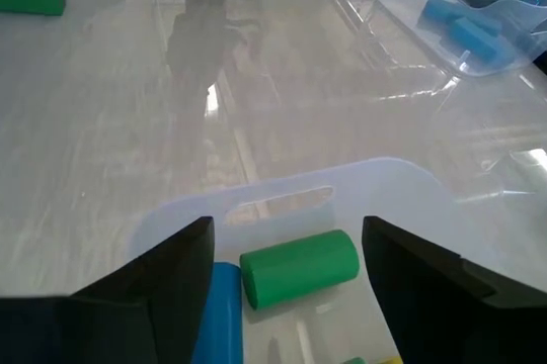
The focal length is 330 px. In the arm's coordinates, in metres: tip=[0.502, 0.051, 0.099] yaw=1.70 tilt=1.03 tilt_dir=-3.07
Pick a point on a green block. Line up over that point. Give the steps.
Green block: pixel (298, 267)
Spot straight below the gripper: (260, 307)
Gap right in the picture ~ 0.019 m
Gap up in the picture ~ 0.019 m
Picture right, in the arm's axes = (cos(yaw), sin(yaw)) = (cos(1.70), sin(1.70)) = (-0.129, 0.992)
Picture up, in the arm's axes = (-sin(yaw), cos(yaw)) = (-0.992, -0.129)
Move = gap right * picture right + gap up * picture up = 0.019 * (-0.129, 0.992) + 0.019 * (-0.992, -0.129) = (-0.021, 0.016) m
Target = tip + move = (0.502, 0.051) + (-0.021, 0.016) = (0.481, 0.067) m
Distance to move = sqrt((-0.021)**2 + 0.016**2) = 0.026 m
Already lined up (within 0.02 m)? 0.026 >= 0.02, so no
